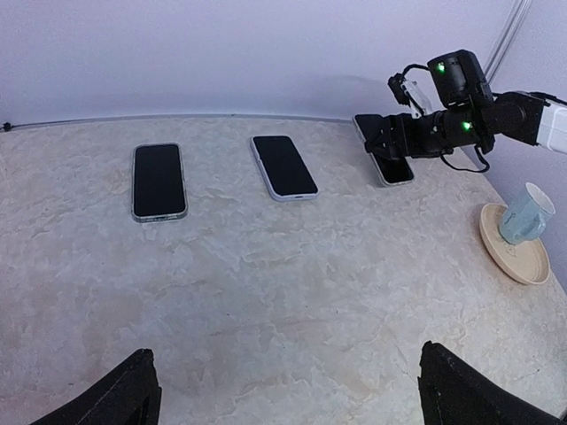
### how far do I still have to push forward to be even with the phone located at column 288, row 179
Report lengths in mm. Roughly is fine.
384

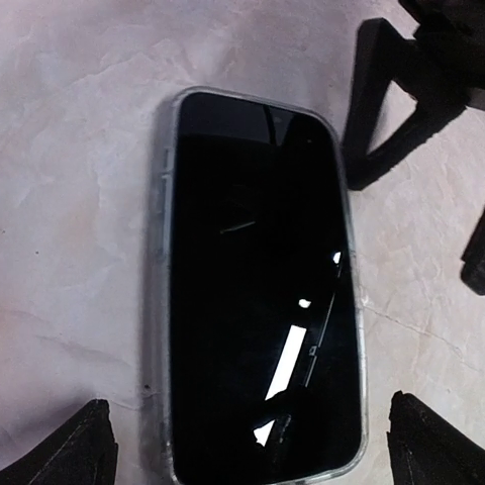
### how far do I still have to push forward to be even with the phone located at column 264, row 394
Report lengths in mm. Roughly is fine.
17

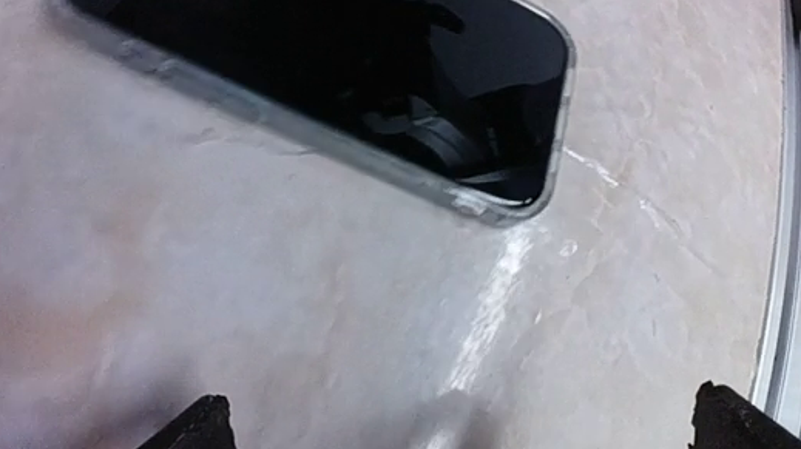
### how far do I still have to push forward to be even with the phone located at column 267, row 2
Report lengths in mm. Roughly is fine.
87

